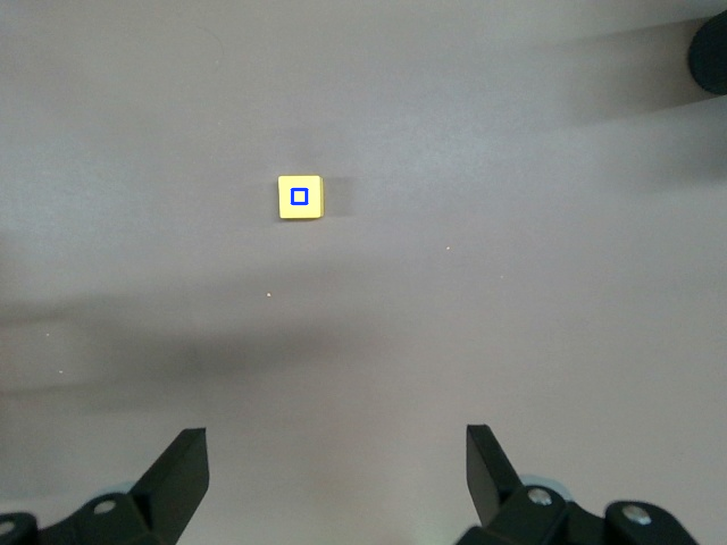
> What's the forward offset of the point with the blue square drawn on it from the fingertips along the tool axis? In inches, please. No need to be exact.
15 inches
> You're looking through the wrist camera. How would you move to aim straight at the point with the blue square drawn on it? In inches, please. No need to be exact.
3 inches to the left; 4 inches up
